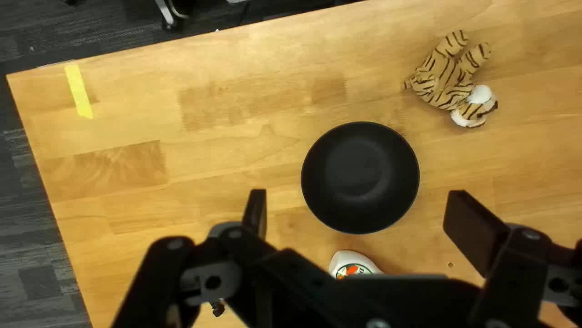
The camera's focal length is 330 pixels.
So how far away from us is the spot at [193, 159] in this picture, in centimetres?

56.9 cm

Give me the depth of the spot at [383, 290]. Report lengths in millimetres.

90 mm

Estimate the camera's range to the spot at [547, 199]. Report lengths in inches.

21.2 in

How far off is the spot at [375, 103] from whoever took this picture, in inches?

20.8 in

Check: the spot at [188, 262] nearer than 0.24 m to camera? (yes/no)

Yes

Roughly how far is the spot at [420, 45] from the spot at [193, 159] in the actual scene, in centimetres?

40.6 cm

